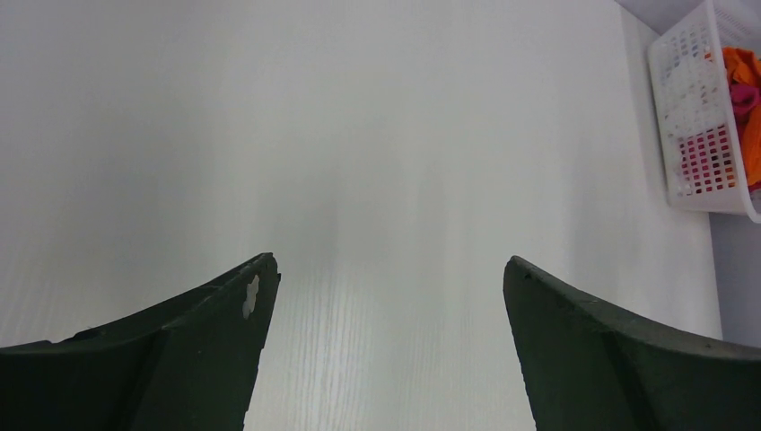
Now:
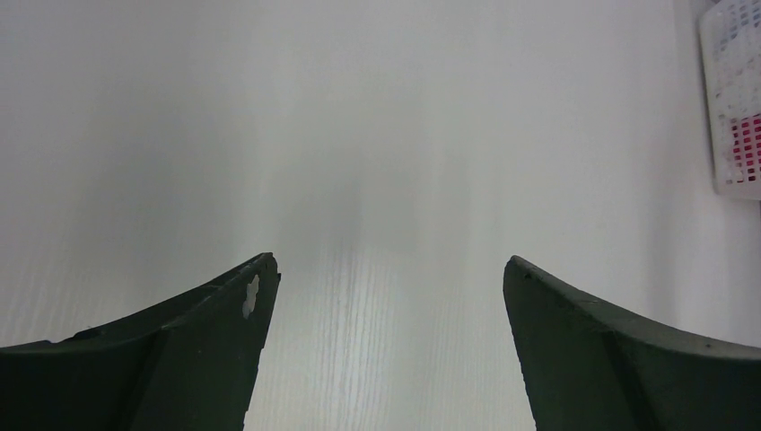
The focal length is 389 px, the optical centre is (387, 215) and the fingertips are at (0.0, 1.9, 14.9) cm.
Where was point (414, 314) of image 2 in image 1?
[392, 314]
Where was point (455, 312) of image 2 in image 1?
[431, 314]
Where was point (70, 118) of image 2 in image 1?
[62, 122]
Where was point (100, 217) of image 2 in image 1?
[87, 219]
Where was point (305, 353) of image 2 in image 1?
[288, 349]
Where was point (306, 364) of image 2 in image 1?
[288, 360]
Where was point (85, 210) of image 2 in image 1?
[73, 212]
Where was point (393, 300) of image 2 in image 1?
[372, 300]
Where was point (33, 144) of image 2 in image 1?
[26, 145]
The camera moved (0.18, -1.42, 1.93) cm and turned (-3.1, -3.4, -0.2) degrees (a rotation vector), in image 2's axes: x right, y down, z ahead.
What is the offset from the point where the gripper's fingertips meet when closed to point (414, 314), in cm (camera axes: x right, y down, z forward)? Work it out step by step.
Match in image 1: (392, 314)
Lens distortion: small
With the camera's turn undone = (392, 314) rotated by (3.1, 3.4, 0.2) degrees = (415, 292)
Shift in y = 292 - 314 = -22 px
Pixels from centre = 292 - 215 = 77 px
Depth = (focal length * move down - pixels from centre * move ahead) / shift = (389 * (-1.42) - 77 * 1.93) / (-22) = (-552.38 - 148.61) / (-22) = -700.99 / (-22) = 31.9 cm
Right of the camera = (x - centre x) * depth / focal length = (414 - 387) * 31.9 / 389 = 2.2 cm
Down from the camera = (y - centre y) * depth / focal length = (314 - 215) * 31.9 / 389 = 8.1 cm
Offset = (right, down, depth) - fingertips = (2.2, 8.1, 31.9) - (0.0, 1.9, 14.9) = (2.2, 6.2, 17.0) cm
Between the fingers? no
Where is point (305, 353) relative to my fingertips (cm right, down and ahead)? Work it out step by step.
Match in image 1: (288, 349)
Lens distortion: small
With the camera's turn undone = (288, 349) rotated by (3.1, 3.4, 0.2) degrees = (313, 324)
Shift in y = 324 - 353 = -29 px
Pixels from centre = 324 - 215 = 109 px
Depth = (focal length * move down - pixels from centre * move ahead) / shift = (389 * (-1.42) - 109 * 1.93) / (-29) = (-552.38 - 210.37) / (-29) = -762.75 / (-29) = 26.3 cm
Right of the camera = (x - centre x) * depth / focal length = (305 - 387) * 26.3 / 389 = -5.5 cm
Down from the camera = (y - centre y) * depth / focal length = (353 - 215) * 26.3 / 389 = 9.3 cm
Offset = (right, down, depth) - fingertips = (-5.5, 9.3, 26.3) - (0.0, 1.9, 14.9) = (-5.5, 7.4, 11.4) cm
Between the fingers? no
